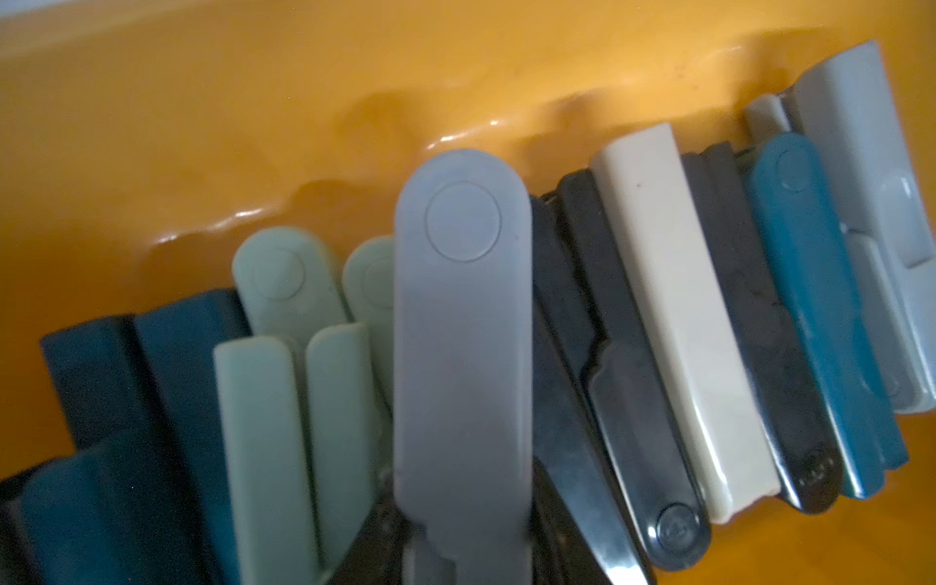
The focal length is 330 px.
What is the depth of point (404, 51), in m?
0.094
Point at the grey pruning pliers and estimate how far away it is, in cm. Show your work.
Position in the image: (461, 329)
Edge pixels: (394, 367), (532, 367)
Apparent size = 532 - 394 = 138 px
True size ≈ 3.0 cm
Depth = focal length · true size / apparent size = 330 · 3.0 / 138 = 7.2 cm
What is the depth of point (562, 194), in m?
0.119
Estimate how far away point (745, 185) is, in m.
0.131
